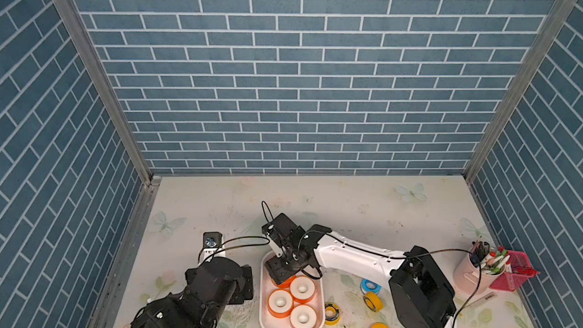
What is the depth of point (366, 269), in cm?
59.7
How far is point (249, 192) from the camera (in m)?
1.20
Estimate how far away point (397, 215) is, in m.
1.13
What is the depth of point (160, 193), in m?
1.19
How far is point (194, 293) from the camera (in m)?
0.53
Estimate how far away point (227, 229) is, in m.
1.09
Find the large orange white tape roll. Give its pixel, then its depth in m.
(280, 302), 0.919 m
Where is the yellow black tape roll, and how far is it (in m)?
(331, 311), 0.908 m
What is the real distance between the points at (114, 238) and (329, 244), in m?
0.75
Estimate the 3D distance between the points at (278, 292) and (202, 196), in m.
0.47
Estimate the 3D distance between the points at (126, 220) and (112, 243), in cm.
11.7
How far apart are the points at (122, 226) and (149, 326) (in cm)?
72.5
